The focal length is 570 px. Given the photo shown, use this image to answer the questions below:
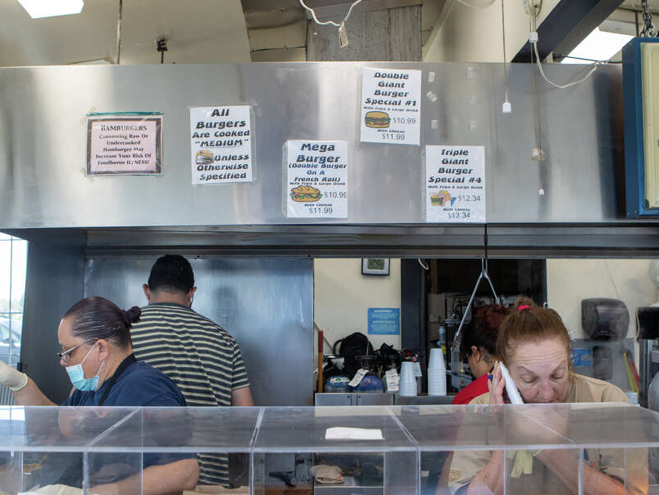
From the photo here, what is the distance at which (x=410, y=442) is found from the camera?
1033mm

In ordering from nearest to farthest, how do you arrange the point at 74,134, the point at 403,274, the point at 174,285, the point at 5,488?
1. the point at 5,488
2. the point at 74,134
3. the point at 174,285
4. the point at 403,274

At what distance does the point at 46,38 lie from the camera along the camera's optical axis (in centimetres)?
283

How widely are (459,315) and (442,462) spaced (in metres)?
4.50

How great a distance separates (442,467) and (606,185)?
126 centimetres

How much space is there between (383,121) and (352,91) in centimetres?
14

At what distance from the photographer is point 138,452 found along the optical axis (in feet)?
3.30

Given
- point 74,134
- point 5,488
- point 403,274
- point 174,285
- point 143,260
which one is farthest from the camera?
point 403,274

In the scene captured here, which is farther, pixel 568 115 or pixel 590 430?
pixel 568 115

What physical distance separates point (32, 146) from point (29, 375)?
3.15ft

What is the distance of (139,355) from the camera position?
2.17 metres

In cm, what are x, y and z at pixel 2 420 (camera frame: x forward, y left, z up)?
(116, 71, -37)

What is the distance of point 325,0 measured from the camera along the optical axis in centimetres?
272

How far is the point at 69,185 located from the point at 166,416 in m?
0.96

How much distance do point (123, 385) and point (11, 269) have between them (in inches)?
185

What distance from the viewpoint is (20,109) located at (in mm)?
1829

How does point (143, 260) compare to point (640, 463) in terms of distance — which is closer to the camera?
point (640, 463)

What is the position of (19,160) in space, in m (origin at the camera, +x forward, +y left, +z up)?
(1.81, 1.01, 0.28)

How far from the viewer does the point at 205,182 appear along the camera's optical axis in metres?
1.83

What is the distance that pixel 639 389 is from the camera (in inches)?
194

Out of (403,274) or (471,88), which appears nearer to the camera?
(471,88)

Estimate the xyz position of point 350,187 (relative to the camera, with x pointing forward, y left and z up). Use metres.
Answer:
(1.84, -0.06, 0.19)

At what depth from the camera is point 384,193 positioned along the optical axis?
1.85 metres
